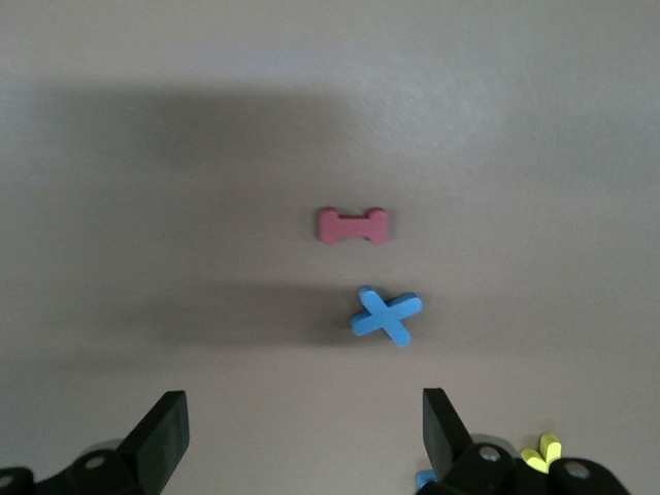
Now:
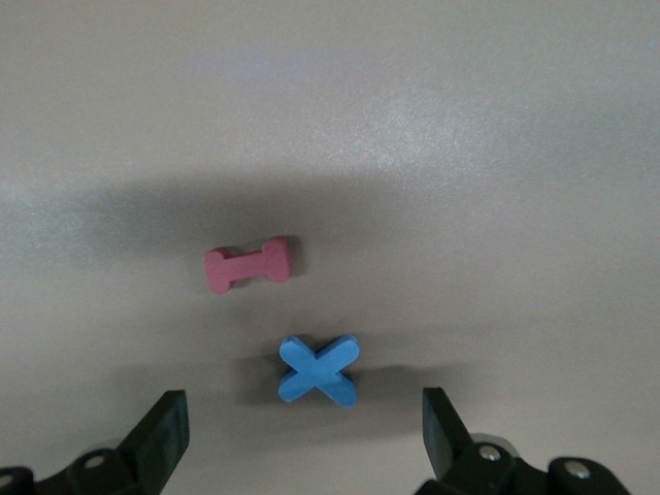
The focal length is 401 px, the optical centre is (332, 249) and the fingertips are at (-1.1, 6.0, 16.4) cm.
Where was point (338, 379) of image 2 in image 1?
[400, 325]
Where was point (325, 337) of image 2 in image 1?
[396, 291]
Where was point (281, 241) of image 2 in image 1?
[385, 214]
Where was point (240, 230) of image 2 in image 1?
[351, 195]
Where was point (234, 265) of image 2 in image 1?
[344, 225]
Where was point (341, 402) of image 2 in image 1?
[398, 342]
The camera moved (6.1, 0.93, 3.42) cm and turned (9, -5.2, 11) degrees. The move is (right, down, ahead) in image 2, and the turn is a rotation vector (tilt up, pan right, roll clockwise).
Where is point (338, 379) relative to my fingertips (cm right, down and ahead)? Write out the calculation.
In image 1: (400, 325)
Lens distortion: small
Without the rotation = (400, 325) rotated by (-9, 5.2, -11) degrees = (462, 376)
Parallax in x = 462 - 338 = 124 px
Pixels from centre = 462 - 332 = 130 px
Depth = (focal length · move right - pixels from centre · move ahead) / parallax = (401 · 6.1 - 130 · 3.42) / 124 = (2446.1 - 444.6) / 124 = 2001.5 / 124 = 16.1 cm
Right of the camera = (x - centre x) · depth / focal length = (338 - 332) · 16.1 / 401 = 0.2 cm
Down from the camera = (y - centre y) · depth / focal length = (379 - 249) · 16.1 / 401 = 5.2 cm
Offset = (right, down, depth) - fingertips = (0.2, 5.2, 16.1) - (-1.1, 6.0, 16.4) = (1.3, -0.8, -0.3) cm
Between the fingers? yes
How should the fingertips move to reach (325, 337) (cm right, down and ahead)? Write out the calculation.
In image 1: (396, 291)
Lens distortion: small
Without the rotation = (396, 291) rotated by (-9, 5.2, -11) degrees = (450, 340)
Parallax in x = 450 - 325 = 125 px
Pixels from centre = 450 - 332 = 118 px
Depth = (focal length · move right - pixels from centre · move ahead) / parallax = (401 · 6.1 - 118 · 3.42) / 125 = (2446.1 - 403.56) / 125 = 2042.54 / 125 = 16.3 cm
Right of the camera = (x - centre x) · depth / focal length = (325 - 332) · 16.3 / 401 = -0.3 cm
Down from the camera = (y - centre y) · depth / focal length = (337 - 249) · 16.3 / 401 = 3.6 cm
Offset = (right, down, depth) - fingertips = (-0.3, 3.6, 16.3) - (-1.1, 6.0, 16.4) = (0.8, -2.4, -0.1) cm
Between the fingers? no
